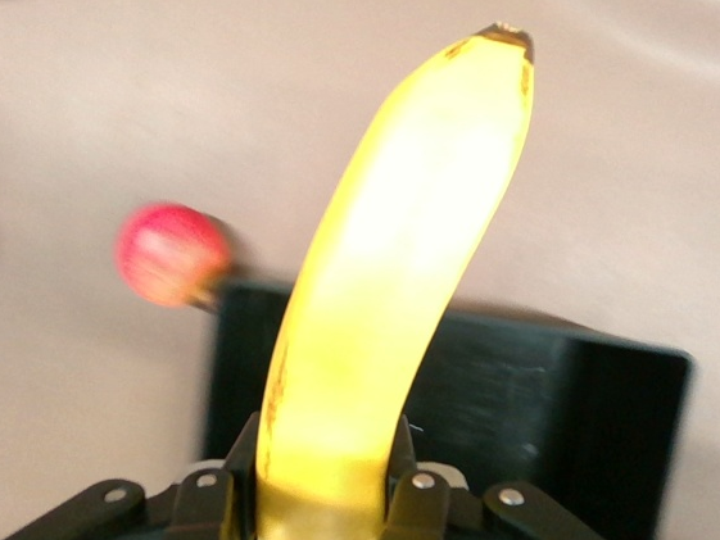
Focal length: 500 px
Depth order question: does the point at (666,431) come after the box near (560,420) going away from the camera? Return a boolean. False
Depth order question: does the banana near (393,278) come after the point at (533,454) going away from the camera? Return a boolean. False
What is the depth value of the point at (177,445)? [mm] 433 mm from the camera.
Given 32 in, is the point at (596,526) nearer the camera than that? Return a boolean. True
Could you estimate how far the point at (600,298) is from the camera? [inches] 16 in or so.
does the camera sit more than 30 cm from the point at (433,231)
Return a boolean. False
